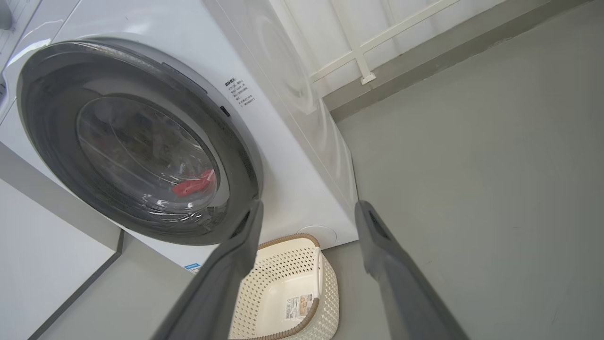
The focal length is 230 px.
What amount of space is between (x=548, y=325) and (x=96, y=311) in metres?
1.81

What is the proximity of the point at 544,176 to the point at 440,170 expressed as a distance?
211 mm

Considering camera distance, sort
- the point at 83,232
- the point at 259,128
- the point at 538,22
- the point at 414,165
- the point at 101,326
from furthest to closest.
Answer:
the point at 83,232, the point at 101,326, the point at 538,22, the point at 414,165, the point at 259,128

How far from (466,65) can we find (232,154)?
1030mm

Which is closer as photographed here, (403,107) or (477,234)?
(477,234)

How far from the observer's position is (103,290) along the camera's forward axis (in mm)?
1330

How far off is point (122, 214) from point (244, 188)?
0.37 m

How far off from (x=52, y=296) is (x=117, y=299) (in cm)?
64.7

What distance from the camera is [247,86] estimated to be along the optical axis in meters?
0.38

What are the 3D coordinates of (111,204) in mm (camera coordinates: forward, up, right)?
(567, -87, -472)

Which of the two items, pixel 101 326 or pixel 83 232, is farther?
pixel 83 232

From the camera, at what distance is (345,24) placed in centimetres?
103.3

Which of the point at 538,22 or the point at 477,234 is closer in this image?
the point at 477,234

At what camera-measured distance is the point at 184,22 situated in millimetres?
333

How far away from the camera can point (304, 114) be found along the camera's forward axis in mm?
541

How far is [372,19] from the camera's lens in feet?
3.46

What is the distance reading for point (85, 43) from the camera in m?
0.32

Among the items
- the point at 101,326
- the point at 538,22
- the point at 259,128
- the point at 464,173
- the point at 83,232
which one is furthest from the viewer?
the point at 83,232

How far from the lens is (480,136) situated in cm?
64.8

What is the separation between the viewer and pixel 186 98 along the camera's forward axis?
35.6 cm

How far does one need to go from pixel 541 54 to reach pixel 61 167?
1.41 meters

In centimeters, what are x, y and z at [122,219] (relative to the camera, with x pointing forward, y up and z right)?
(58.4, -12.9, -45.6)

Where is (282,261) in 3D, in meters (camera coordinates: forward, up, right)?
(0.644, -0.256, -0.050)
